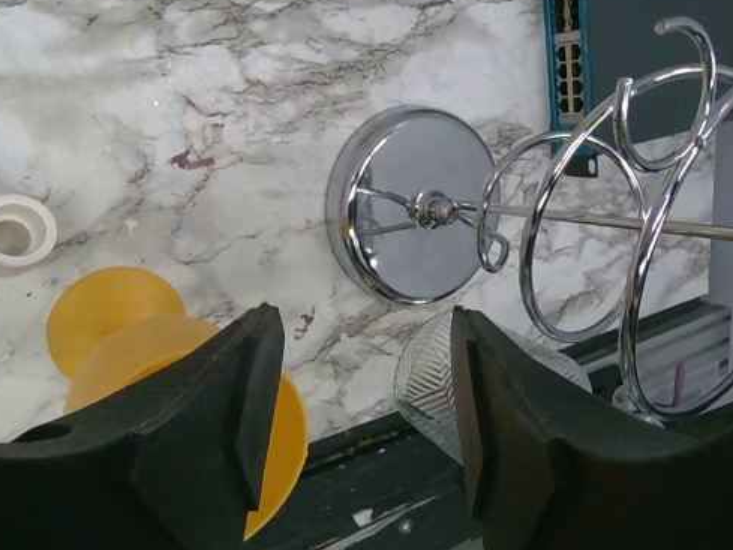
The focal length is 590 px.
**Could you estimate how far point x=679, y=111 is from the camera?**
0.523 m

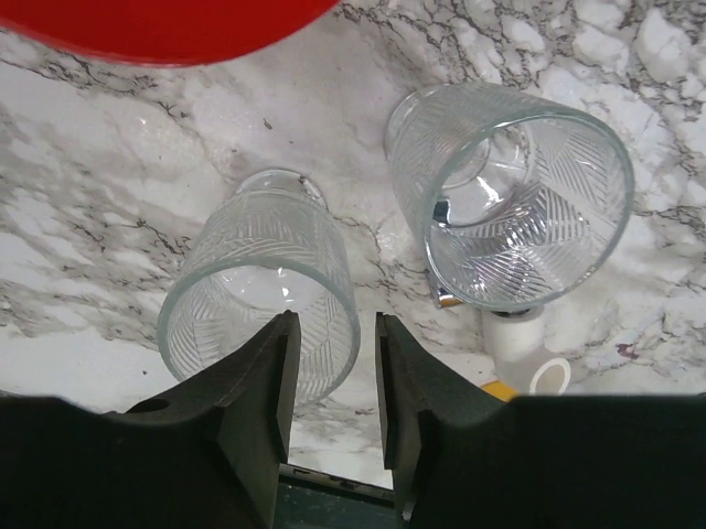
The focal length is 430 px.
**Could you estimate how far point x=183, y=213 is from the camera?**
0.239 m

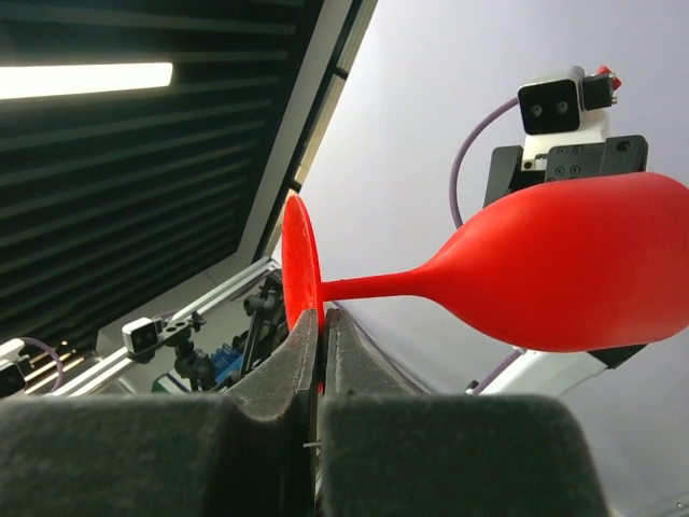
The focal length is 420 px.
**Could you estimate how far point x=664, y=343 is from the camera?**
0.663 m

